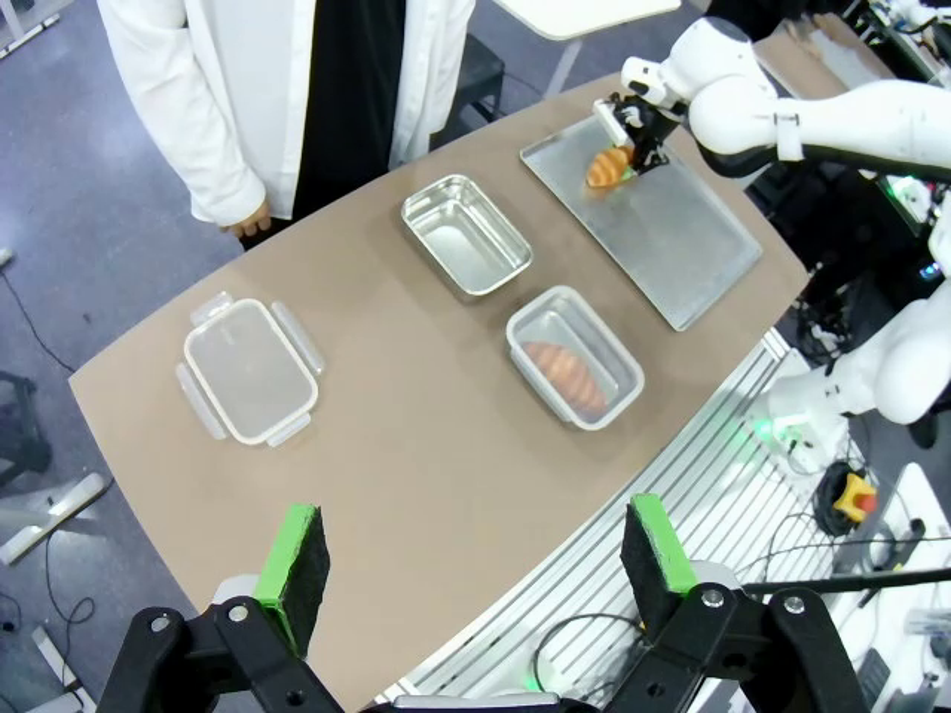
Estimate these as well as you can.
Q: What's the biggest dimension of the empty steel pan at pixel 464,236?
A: 18.8 cm.
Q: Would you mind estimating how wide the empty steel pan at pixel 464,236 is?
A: 12.5 cm.
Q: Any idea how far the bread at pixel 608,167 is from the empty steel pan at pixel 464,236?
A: 29.2 cm.
